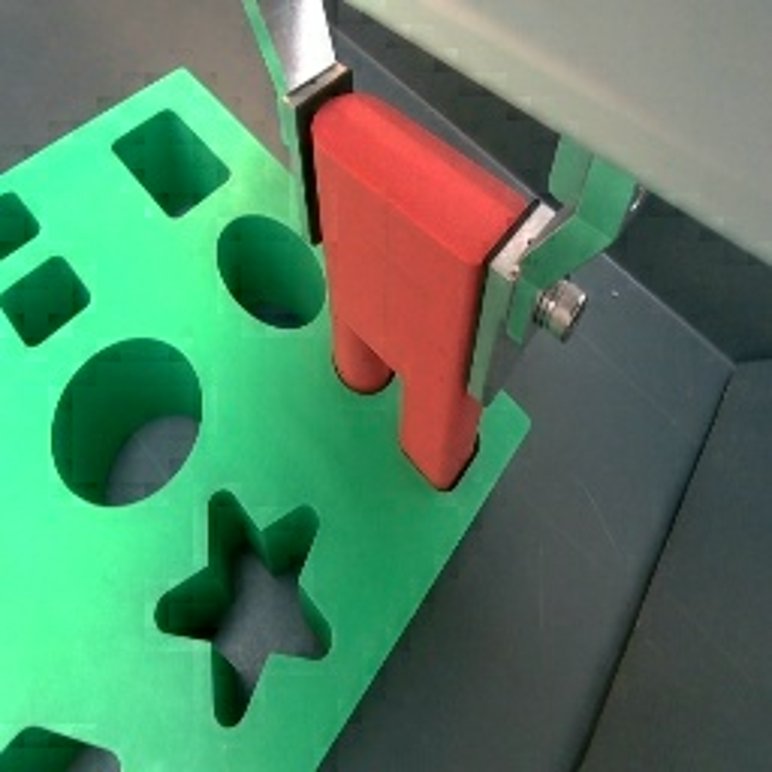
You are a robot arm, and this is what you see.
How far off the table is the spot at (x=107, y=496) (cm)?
Around 0.0 cm
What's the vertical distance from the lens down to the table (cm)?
Around 21.5 cm
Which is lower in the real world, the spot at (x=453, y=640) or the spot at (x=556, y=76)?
The spot at (x=453, y=640)
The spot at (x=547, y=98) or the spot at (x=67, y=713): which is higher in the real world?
The spot at (x=547, y=98)
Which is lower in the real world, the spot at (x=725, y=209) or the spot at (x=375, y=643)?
The spot at (x=375, y=643)
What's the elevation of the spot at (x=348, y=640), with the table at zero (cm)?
Around 4.9 cm
